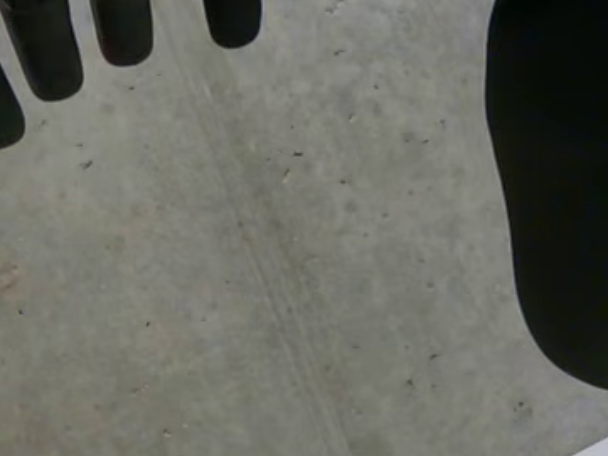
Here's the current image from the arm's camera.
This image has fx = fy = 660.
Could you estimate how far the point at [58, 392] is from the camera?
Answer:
616 mm
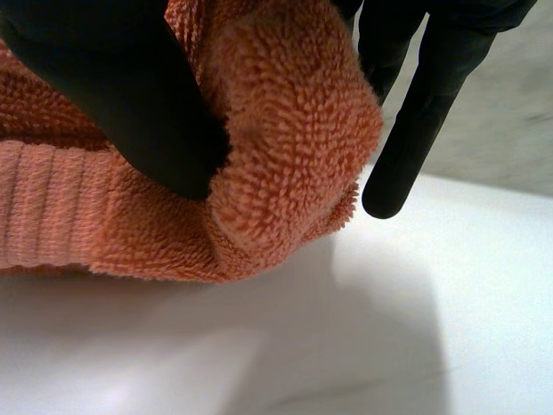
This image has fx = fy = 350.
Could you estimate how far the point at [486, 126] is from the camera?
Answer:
522 mm
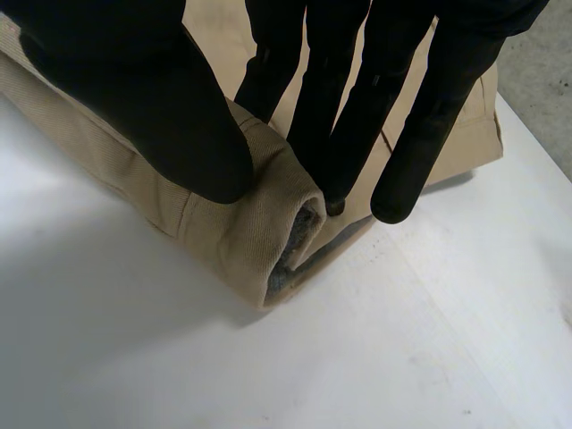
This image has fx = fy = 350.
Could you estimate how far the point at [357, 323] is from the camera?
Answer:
184 mm
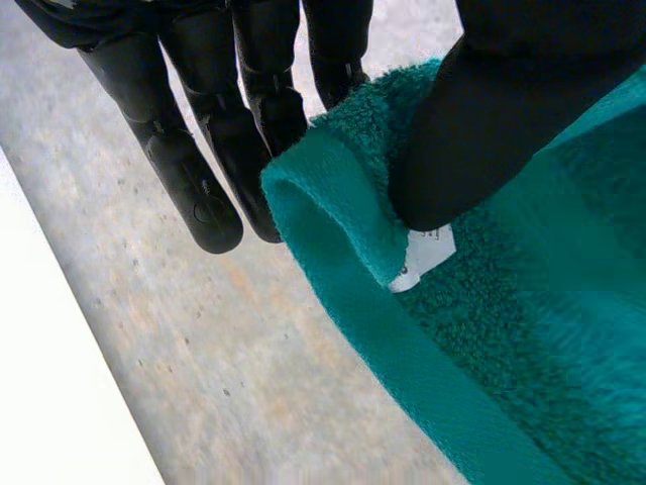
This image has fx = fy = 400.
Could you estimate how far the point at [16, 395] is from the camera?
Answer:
418 mm
